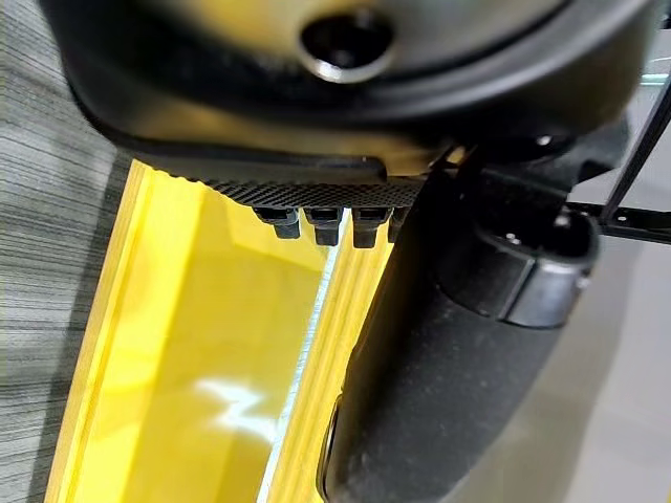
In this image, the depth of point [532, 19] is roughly 3.9 cm.
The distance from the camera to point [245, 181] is 6.9 cm.
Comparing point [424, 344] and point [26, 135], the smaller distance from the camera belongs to point [424, 344].
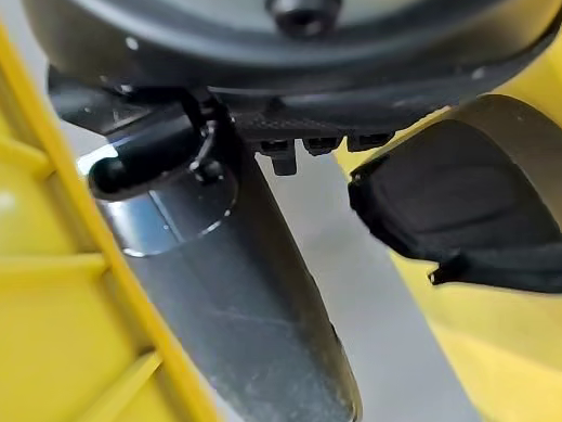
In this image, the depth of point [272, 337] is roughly 6.9 cm.
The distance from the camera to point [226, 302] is 6.4 cm.
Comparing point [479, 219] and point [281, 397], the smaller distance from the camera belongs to point [281, 397].
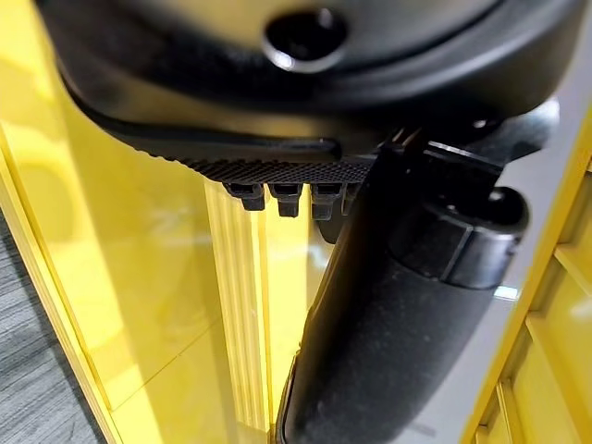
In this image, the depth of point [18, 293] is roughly 50.8 cm.
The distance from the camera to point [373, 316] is 7.0 cm.
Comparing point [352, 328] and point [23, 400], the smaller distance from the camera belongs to point [352, 328].
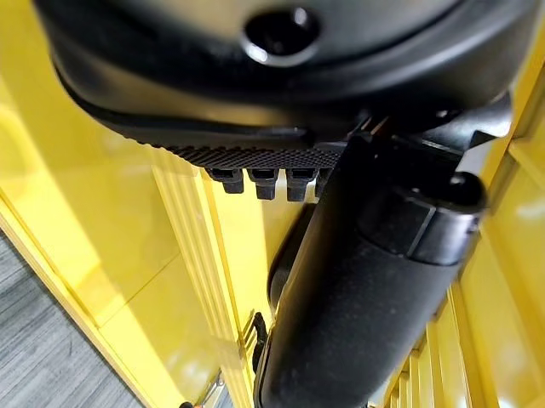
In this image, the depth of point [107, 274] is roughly 54.1 cm.
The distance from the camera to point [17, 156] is 37.1 cm.
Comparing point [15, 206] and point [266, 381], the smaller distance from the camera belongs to point [266, 381].
